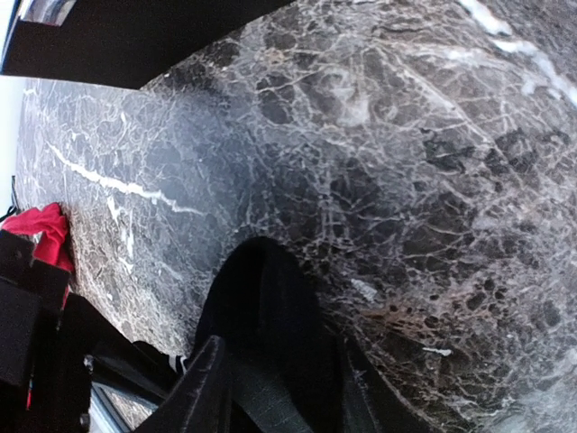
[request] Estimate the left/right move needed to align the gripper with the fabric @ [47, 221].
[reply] Left 7.7 in
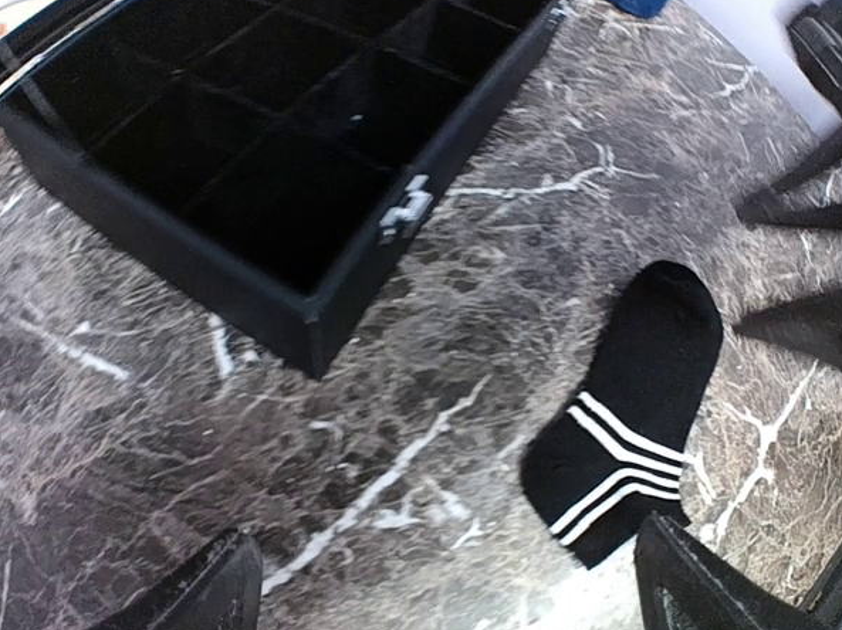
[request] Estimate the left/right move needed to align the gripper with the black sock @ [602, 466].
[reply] Right 3.2 in
